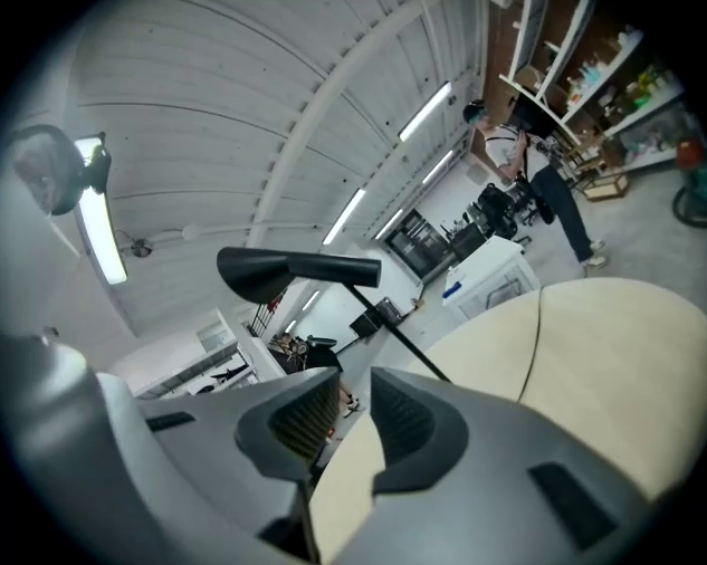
Prompt: Please tell me the depth of the point at (314, 229) as seen from the camera.
Response: 3.17 metres

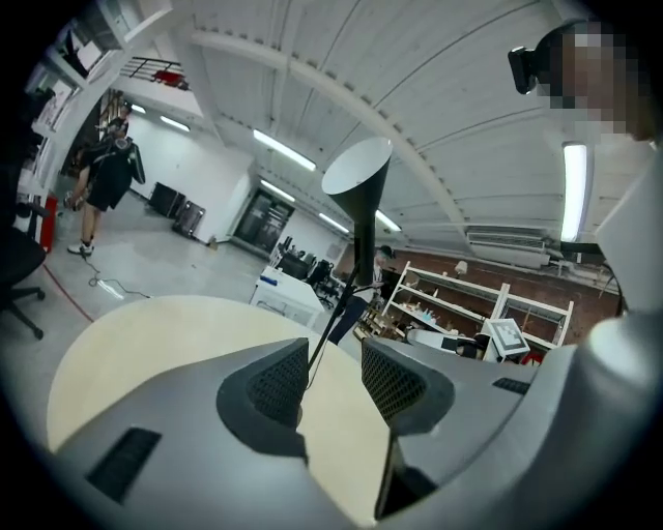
Prompt: Please tell me the depth of the point at (449, 150) as seen from the camera.
Response: 1.27 metres

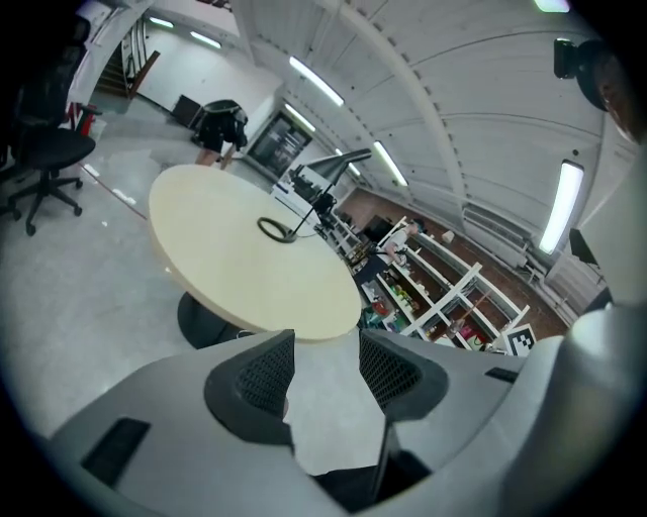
Prompt: Please tell me the depth of the point at (228, 294) as seen from the camera.
Response: 0.23 metres

